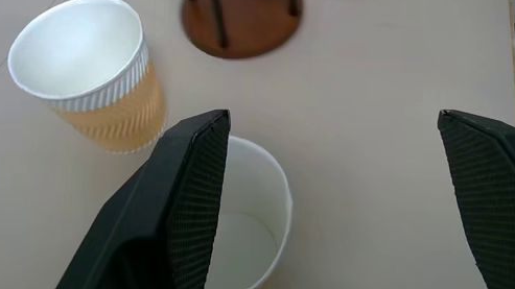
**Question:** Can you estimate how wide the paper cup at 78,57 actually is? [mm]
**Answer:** about 100 millimeters

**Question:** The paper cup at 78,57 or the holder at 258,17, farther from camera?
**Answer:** the holder

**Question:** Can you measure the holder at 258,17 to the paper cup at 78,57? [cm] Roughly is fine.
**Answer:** about 14 centimeters

